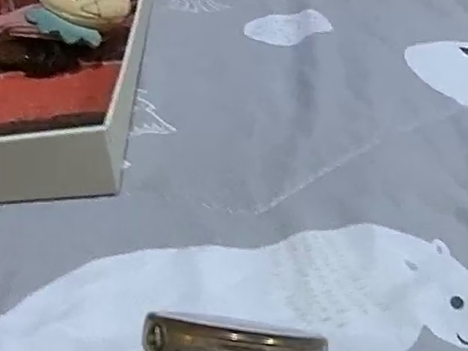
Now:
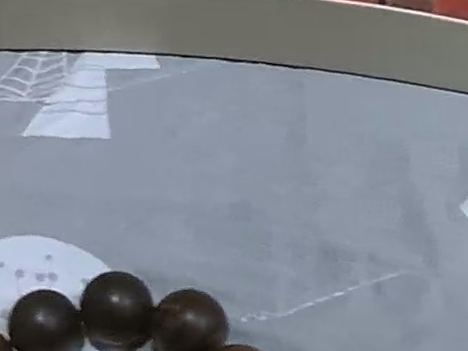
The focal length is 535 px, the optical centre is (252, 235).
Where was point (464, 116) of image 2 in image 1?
[30, 230]
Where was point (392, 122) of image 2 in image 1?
out of view
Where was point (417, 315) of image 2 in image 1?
out of view
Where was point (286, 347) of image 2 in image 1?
out of view
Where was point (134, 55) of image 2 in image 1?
out of view
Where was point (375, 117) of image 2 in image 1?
out of view
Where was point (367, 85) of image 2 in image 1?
out of view
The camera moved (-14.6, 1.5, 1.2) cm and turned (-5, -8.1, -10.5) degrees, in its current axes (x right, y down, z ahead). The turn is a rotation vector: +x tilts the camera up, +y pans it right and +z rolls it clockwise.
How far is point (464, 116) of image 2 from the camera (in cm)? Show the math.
Match in image 1: (30, 230)
Lens distortion: too large to triangulate
Estimated depth ~ 20.4 cm
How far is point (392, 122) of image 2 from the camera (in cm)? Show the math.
Match in image 1: out of view, so can't triangulate
Estimated depth ~ 19.8 cm
